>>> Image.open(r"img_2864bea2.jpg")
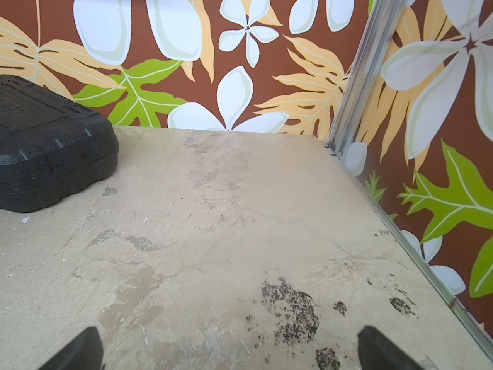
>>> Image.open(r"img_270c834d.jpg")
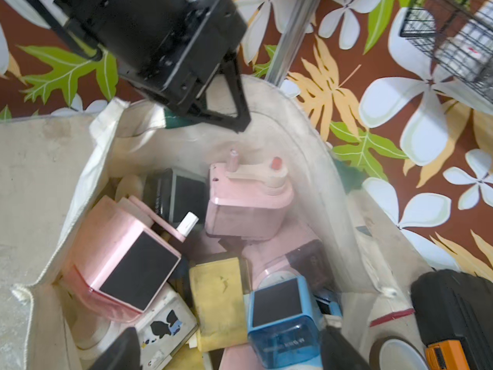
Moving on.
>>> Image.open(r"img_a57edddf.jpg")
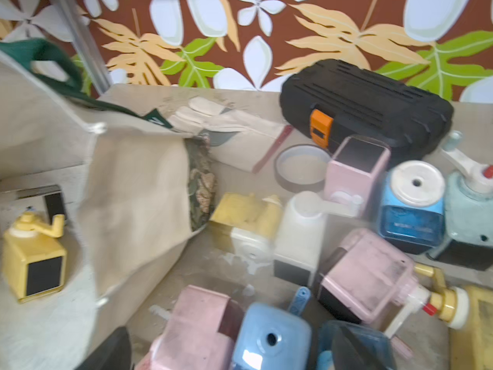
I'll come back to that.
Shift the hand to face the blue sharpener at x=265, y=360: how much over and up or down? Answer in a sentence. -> The offset is 0.026 meters right and 0.106 meters down.
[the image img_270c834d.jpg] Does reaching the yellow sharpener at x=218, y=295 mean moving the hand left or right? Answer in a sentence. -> Pretty sure it's left.
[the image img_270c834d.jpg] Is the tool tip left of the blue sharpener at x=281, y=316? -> Yes
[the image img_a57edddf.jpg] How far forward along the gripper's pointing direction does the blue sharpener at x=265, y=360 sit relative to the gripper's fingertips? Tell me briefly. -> Around 0.062 meters forward.
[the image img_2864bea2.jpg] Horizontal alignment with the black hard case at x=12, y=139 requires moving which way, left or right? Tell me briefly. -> The black hard case at x=12, y=139? left.
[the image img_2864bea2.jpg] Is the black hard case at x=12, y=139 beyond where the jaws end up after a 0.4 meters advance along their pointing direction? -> No
